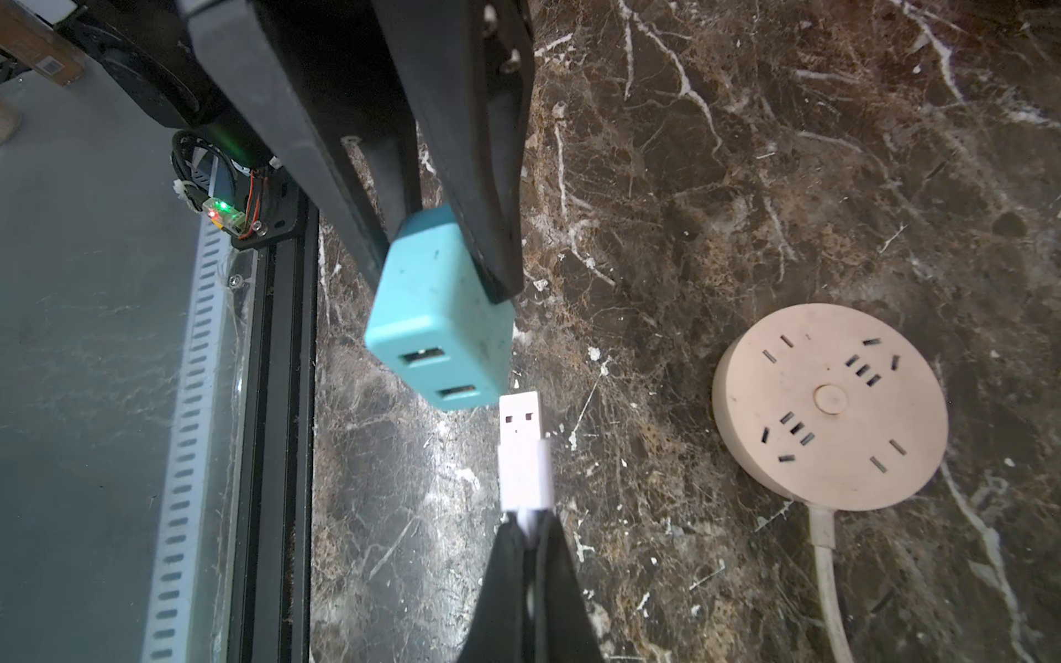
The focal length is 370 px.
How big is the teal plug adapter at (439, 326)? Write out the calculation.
Actual size: about 5.0 cm
Edge pixels: (389, 249), (490, 404)
Size in pixels = sqrt((490 - 389)^2 + (404 - 249)^2) = 185 px
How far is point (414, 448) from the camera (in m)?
0.263
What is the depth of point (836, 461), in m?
0.186
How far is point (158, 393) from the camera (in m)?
0.321
